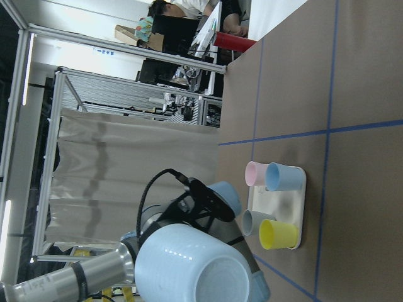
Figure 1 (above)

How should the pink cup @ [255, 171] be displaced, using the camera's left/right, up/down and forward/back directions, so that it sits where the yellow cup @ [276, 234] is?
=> 27 mm to the right, 146 mm down and 135 mm back.
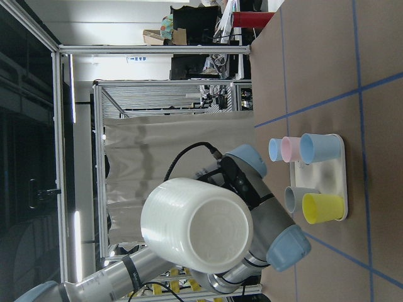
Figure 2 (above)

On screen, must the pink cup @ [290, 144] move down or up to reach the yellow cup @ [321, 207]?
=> Down.
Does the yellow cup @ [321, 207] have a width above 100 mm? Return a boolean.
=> False
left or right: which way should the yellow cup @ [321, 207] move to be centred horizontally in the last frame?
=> Left.
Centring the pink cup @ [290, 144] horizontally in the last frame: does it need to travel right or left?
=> Left.
